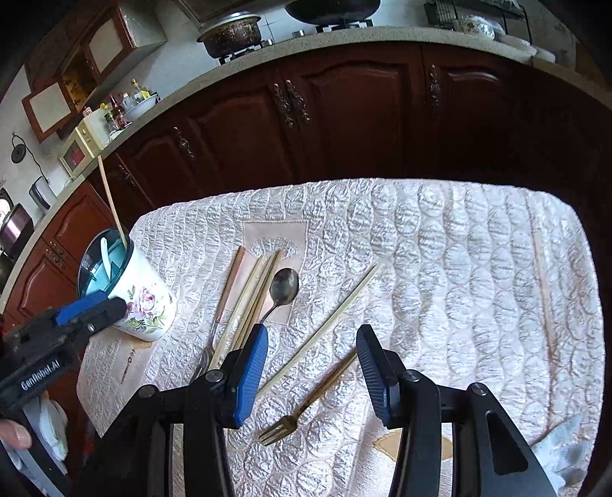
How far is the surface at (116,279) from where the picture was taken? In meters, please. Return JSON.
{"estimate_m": 0.203}
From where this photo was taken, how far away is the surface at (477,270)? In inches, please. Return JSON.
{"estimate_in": 8.0}
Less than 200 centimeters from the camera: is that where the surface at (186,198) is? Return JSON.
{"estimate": true}
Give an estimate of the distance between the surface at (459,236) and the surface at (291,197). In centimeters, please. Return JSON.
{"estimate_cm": 21.1}
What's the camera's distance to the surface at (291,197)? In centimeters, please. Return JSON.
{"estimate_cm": 29.5}
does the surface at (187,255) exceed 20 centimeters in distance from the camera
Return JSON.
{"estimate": true}
